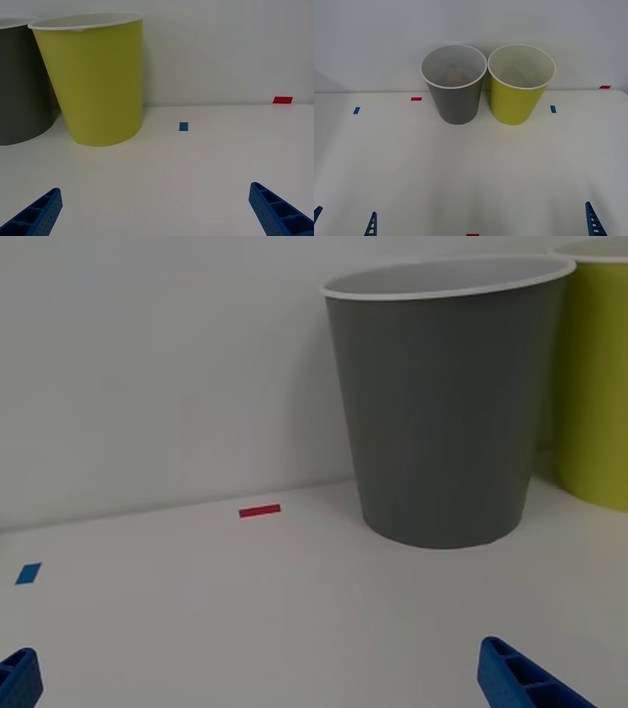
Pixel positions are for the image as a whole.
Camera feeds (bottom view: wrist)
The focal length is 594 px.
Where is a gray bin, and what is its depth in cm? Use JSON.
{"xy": [440, 413], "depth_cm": 46.8}
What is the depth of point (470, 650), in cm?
41.4
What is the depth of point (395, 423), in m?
0.489
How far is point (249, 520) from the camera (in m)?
0.632
